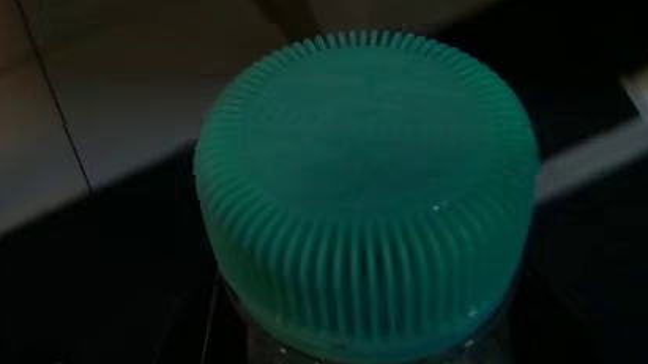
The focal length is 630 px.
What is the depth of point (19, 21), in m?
0.71
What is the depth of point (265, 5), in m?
0.46
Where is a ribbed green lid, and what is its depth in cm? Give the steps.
Position in the image: (369, 161)
Edge pixels: (199, 198), (533, 198)
Apparent span = 533 - 199 = 334 px
Real span ≈ 3.5 cm
Depth = focal length * real span / apparent span = 630 * 3.5 / 334 = 6.6 cm
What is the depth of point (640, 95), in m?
0.63
